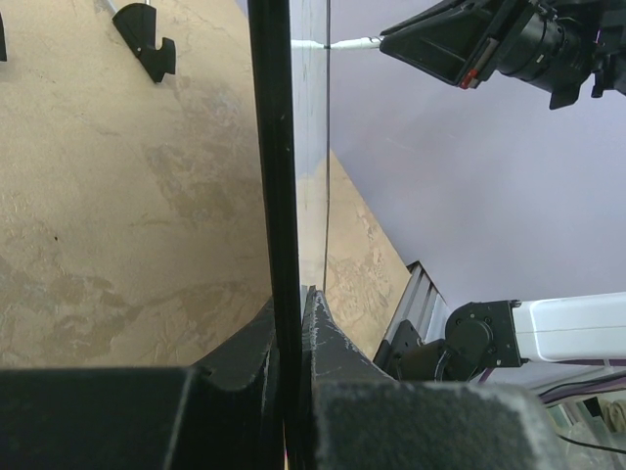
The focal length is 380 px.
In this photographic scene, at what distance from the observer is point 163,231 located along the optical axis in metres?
0.29

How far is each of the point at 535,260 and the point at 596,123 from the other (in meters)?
0.22

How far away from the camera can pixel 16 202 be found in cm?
21.6

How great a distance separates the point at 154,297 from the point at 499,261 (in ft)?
1.90

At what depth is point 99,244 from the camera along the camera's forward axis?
24.3 cm

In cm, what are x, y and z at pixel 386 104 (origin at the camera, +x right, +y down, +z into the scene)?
(11.2, -22.3, 63.4)

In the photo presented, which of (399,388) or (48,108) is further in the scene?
(48,108)

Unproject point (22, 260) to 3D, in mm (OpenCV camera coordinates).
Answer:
(-161, 12, 204)

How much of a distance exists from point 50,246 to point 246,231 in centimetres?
17.3

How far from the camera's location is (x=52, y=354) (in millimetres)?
194

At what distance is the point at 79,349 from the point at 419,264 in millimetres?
583

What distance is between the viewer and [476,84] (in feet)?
1.19

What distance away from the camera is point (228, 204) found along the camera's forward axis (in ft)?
1.20

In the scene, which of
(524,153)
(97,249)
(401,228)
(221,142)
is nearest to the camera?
(97,249)

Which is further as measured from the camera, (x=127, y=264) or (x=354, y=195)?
(x=354, y=195)

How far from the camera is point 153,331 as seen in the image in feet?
0.80

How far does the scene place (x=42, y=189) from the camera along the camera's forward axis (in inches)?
9.09

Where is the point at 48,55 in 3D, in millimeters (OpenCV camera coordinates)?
(-204, -137, 284)

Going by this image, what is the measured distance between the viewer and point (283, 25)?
2.67 inches

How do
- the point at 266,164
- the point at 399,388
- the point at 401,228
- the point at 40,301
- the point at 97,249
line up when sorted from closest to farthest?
the point at 399,388
the point at 266,164
the point at 40,301
the point at 97,249
the point at 401,228

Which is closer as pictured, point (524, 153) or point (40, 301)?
point (40, 301)

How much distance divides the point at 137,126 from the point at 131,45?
100 mm

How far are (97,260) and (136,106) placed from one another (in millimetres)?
162
